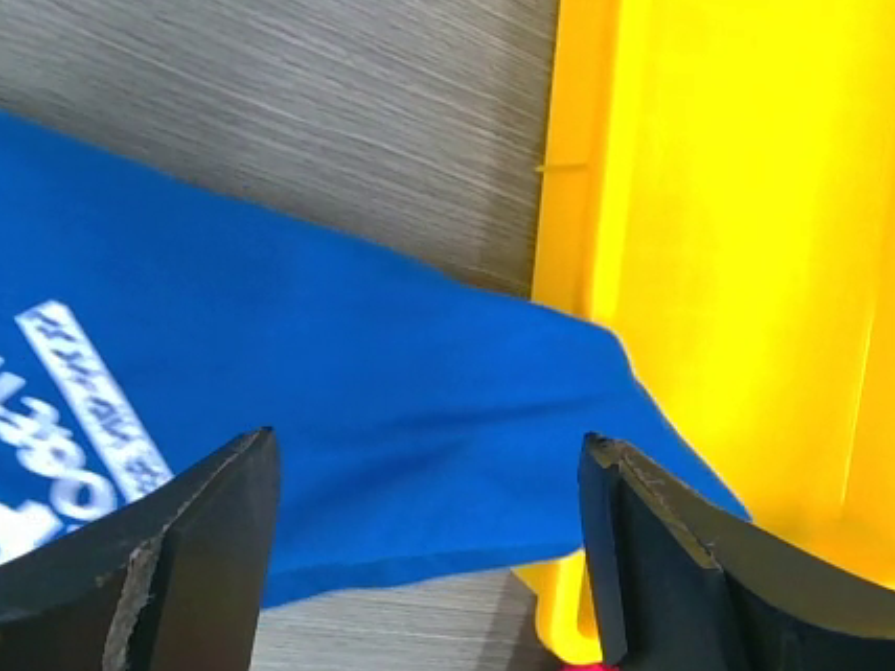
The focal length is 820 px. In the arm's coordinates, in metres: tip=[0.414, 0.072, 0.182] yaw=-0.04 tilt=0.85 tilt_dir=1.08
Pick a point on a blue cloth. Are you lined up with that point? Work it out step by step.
Blue cloth: pixel (51, 322)
Spot straight below the gripper: (258, 363)
Gap right in the picture ≈ -0.061 m
Gap up in the picture ≈ 0.016 m
Picture right, in the arm's axes = (cos(yaw), sin(yaw)) = (cos(-0.04), sin(-0.04)) = (0.999, -0.040)
Picture up, in the arm's axes = (-sin(yaw), cos(yaw)) = (0.040, 0.999)
Move = gap right × picture right + gap up × picture up = -0.061 × (0.999, -0.040) + 0.016 × (0.040, 0.999) = (-0.060, 0.018) m
New position = tip + move = (0.414, 0.072) + (-0.060, 0.018) = (0.354, 0.090) m
Length of the move = √((-0.060)² + 0.018²) = 0.063 m
Lined up (within 0.02 m)? 0.063 ≥ 0.02, so no
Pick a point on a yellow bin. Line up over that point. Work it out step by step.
Yellow bin: pixel (804, 42)
Spot straight below the gripper: (258, 363)
Gap right in the picture ≈ 0.270 m
Gap up in the picture ≈ 0.137 m
Picture right, in the arm's axes = (cos(yaw), sin(yaw)) = (cos(-0.04), sin(-0.04)) = (0.999, -0.040)
Picture up, in the arm's axes = (-sin(yaw), cos(yaw)) = (0.040, 0.999)
Move = gap right × picture right + gap up × picture up = 0.270 × (0.999, -0.040) + 0.137 × (0.040, 0.999) = (0.275, 0.126) m
New position = tip + move = (0.414, 0.072) + (0.275, 0.126) = (0.689, 0.198) m
Length of the move = √(0.275² + 0.126²) = 0.302 m
Lined up before moving (within 0.02 m)? 0.302 ≥ 0.02, so no
